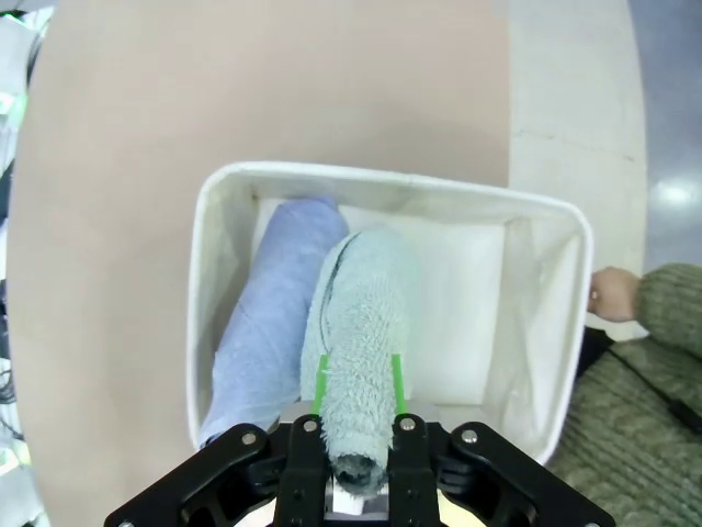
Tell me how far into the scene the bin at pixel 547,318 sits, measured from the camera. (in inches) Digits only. 11.7
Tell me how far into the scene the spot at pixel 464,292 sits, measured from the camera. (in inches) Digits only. 15.4
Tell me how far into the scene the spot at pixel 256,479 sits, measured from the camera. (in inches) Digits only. 3.8
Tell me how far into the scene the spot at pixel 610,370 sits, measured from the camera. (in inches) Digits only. 15.4
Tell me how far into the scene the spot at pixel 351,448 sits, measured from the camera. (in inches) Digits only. 3.9
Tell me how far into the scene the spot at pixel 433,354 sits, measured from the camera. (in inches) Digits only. 15.6
